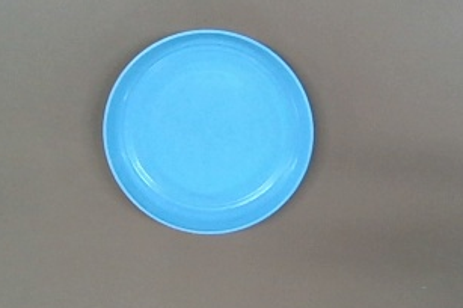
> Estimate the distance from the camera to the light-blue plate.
around 572 millimeters
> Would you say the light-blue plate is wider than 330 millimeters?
nope
